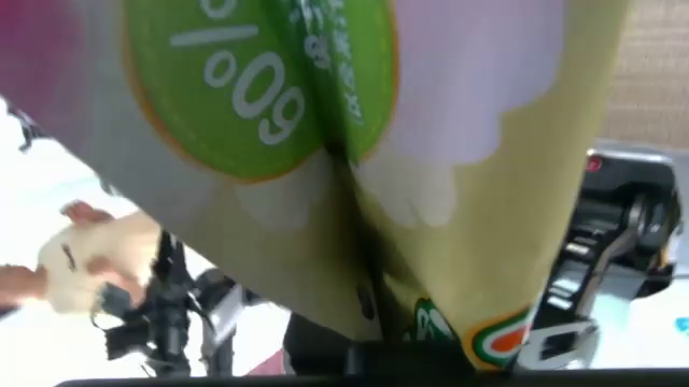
Query: What is the true 3D distance from the point at (629, 71) to the point at (638, 59)?
Result: about 9mm
Query: Along the viewing direction, how far away is the point at (629, 71)?
Result: about 272mm
Query: What's the distance from my viewpoint to the point at (644, 132)?
Result: about 279mm
Query: how far away is the point at (638, 59) from the camera in this shot
Result: about 265mm
